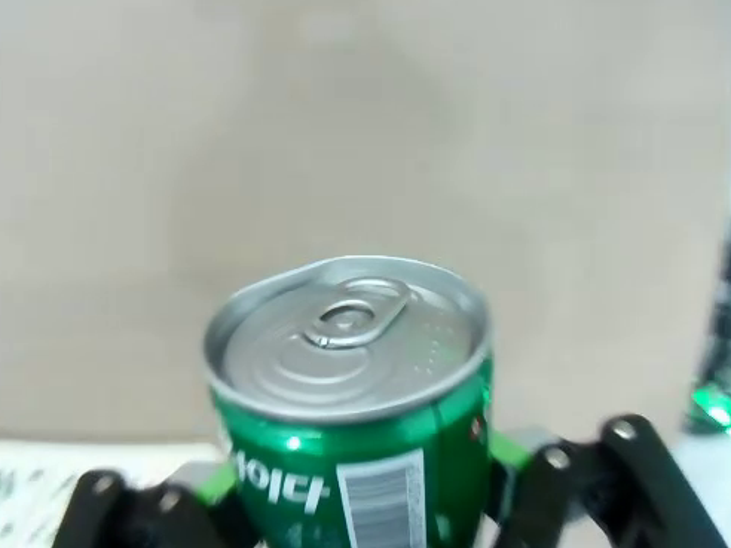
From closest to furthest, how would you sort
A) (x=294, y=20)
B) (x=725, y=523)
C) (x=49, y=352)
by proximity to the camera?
(x=294, y=20) < (x=49, y=352) < (x=725, y=523)

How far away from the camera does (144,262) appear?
0.876 ft

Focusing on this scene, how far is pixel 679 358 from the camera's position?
0.332 meters

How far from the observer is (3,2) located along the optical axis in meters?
0.201

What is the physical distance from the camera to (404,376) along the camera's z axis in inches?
4.06

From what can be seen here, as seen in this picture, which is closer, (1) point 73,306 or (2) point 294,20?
(2) point 294,20

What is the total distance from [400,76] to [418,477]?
195 mm

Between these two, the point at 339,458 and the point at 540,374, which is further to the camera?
the point at 540,374

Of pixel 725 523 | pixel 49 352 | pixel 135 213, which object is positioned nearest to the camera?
pixel 135 213

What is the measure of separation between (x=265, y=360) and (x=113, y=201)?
0.610 ft

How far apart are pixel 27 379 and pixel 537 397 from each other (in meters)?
0.326

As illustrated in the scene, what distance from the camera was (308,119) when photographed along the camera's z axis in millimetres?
246

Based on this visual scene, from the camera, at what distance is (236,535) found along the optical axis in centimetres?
10.8

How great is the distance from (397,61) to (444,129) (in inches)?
1.61

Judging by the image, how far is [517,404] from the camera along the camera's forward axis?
32.9 cm

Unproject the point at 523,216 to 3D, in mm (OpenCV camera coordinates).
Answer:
(85, -30, 278)

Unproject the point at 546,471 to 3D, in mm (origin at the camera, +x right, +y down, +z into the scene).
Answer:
(39, 43, 107)

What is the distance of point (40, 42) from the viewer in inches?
8.42

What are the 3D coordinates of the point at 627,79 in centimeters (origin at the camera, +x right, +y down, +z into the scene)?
(14.2, -10.2, 25.2)

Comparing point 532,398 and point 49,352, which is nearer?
point 49,352

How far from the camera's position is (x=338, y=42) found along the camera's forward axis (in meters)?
0.233

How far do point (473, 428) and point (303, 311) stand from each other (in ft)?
0.153

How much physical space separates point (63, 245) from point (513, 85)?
25.0cm
